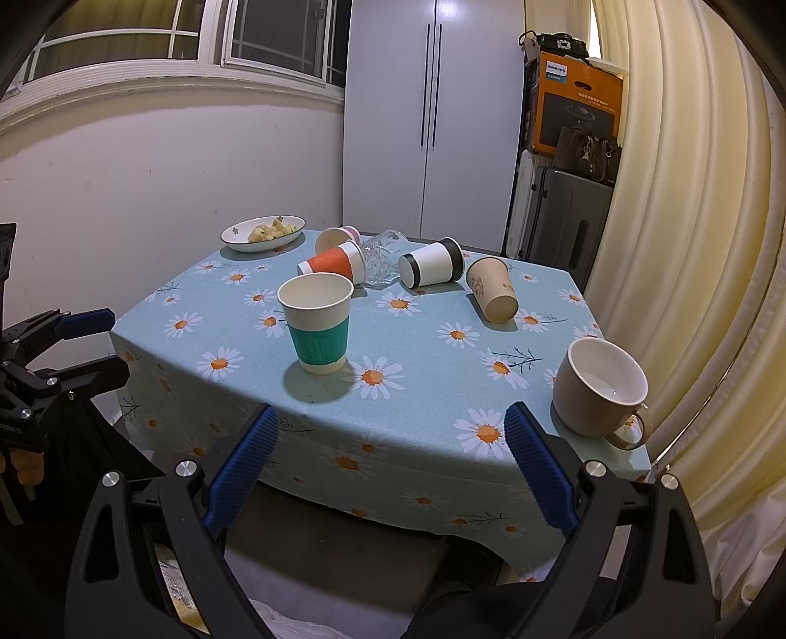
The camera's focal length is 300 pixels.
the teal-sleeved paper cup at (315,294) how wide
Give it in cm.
My estimate is 6.0 cm.
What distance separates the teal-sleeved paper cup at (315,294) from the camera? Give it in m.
Depth: 0.316 m.
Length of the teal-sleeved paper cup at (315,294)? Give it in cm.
Somewhere around 10.6 cm.
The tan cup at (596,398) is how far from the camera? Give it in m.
Estimated at 0.212 m.
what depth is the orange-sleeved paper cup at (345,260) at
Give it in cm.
43.0 cm.
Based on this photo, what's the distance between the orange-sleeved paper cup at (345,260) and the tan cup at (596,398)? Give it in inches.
~14.3 in
